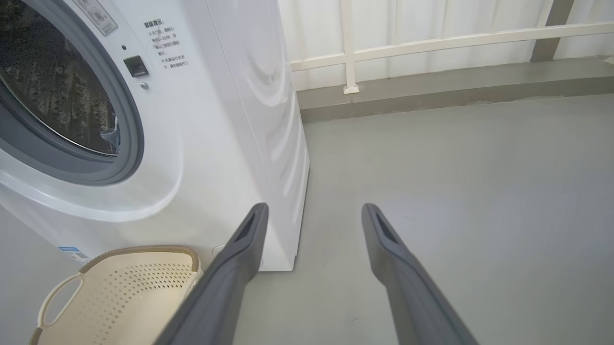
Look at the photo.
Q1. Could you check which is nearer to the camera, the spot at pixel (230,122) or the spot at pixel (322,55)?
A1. The spot at pixel (230,122)

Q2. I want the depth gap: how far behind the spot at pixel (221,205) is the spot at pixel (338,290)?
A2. 8.6 centimetres

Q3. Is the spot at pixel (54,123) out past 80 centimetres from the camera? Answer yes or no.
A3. No

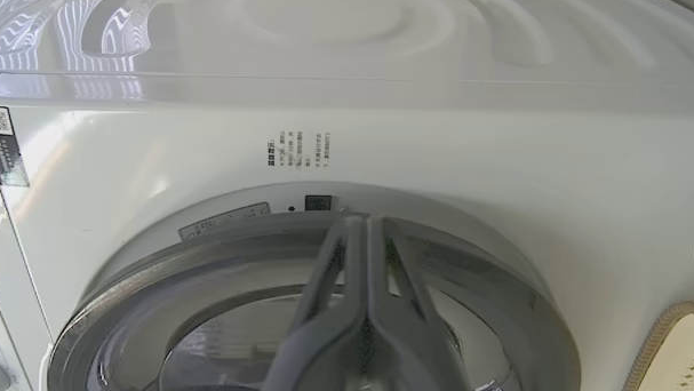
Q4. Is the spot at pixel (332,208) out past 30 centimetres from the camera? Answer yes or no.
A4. Yes

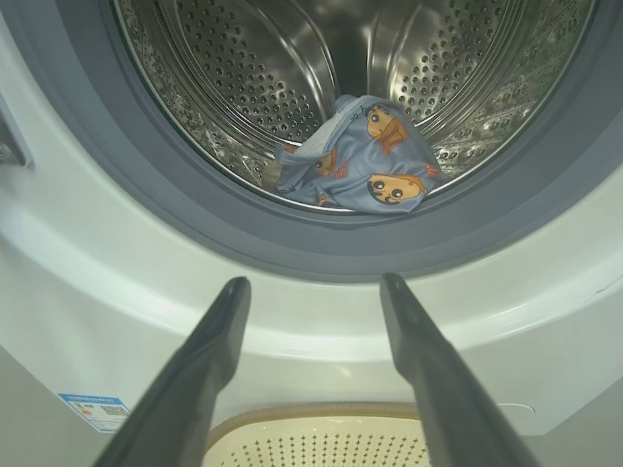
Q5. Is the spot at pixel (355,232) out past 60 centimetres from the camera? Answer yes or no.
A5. No

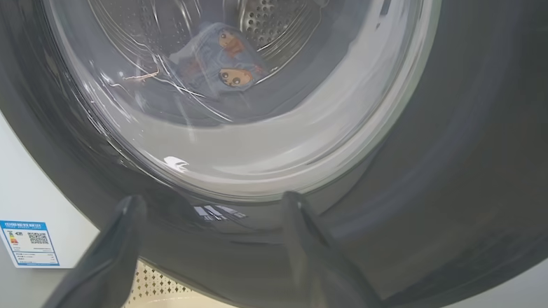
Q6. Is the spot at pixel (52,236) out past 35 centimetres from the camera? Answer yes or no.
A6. Yes

